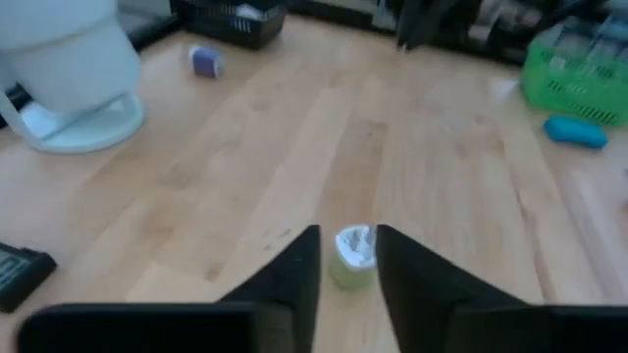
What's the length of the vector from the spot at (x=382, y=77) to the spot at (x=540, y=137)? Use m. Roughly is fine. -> Approximately 0.22 m
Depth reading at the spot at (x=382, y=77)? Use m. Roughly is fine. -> Approximately 0.46 m
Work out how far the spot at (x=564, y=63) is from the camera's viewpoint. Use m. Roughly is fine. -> Approximately 0.47 m
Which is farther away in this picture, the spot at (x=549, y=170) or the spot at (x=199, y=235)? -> The spot at (x=549, y=170)
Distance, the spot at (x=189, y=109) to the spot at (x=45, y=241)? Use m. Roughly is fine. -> Approximately 0.18 m
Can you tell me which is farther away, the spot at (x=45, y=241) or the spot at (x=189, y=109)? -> The spot at (x=189, y=109)
